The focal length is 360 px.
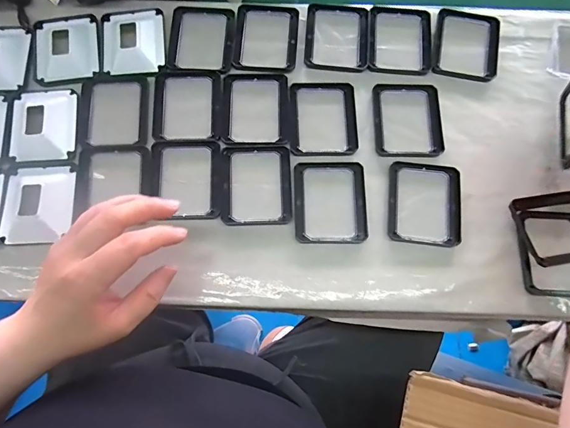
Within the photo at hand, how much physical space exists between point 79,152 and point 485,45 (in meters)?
0.444

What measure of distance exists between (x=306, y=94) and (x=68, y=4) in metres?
0.293

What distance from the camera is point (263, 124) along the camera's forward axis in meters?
0.373

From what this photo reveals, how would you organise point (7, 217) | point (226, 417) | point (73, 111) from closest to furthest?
point (226, 417), point (7, 217), point (73, 111)

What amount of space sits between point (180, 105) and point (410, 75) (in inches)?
9.70

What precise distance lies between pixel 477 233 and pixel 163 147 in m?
0.318

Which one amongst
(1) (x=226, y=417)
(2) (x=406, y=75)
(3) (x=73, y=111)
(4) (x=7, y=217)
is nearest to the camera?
(1) (x=226, y=417)

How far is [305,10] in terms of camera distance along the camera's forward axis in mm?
412

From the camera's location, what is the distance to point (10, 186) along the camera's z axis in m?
0.331

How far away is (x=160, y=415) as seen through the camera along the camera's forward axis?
0.225 metres

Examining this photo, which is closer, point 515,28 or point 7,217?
point 7,217

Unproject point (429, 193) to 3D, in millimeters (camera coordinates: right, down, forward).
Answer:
(142, -20, 363)

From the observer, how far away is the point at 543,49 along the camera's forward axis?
41.7 centimetres

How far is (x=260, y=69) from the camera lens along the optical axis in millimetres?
393

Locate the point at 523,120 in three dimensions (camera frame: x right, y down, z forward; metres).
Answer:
(0.248, -0.096, 0.390)

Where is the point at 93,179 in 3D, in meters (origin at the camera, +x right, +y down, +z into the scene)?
(-0.185, -0.033, 0.341)

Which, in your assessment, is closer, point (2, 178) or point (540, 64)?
point (2, 178)

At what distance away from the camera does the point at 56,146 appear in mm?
342

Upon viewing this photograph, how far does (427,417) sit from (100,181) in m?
0.370

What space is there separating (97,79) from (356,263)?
32.8cm

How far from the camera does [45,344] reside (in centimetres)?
23.0

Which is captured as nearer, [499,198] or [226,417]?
[226,417]

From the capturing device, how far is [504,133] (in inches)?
15.24
